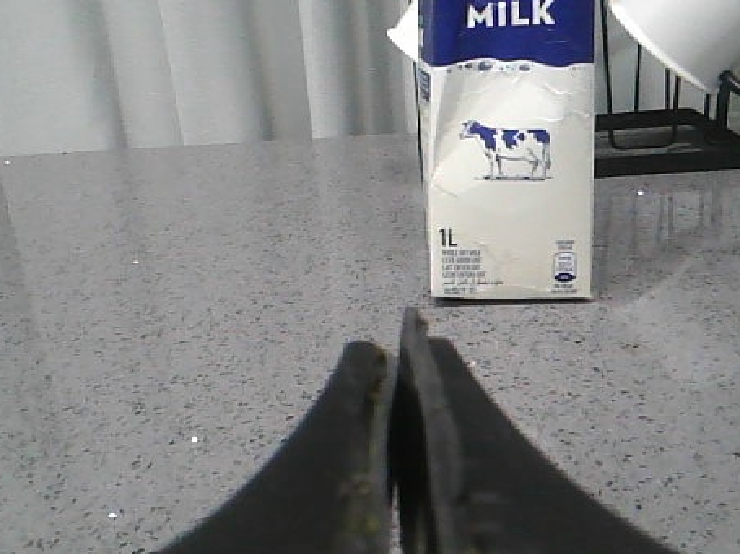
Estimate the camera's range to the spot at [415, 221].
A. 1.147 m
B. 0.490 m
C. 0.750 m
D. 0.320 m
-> B. 0.490 m
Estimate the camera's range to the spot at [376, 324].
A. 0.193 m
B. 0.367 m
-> B. 0.367 m
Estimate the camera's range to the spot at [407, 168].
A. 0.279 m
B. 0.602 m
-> B. 0.602 m
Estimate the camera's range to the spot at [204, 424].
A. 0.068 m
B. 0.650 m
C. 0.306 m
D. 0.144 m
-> C. 0.306 m
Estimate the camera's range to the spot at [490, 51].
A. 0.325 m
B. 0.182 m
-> A. 0.325 m
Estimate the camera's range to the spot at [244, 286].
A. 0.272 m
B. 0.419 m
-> B. 0.419 m
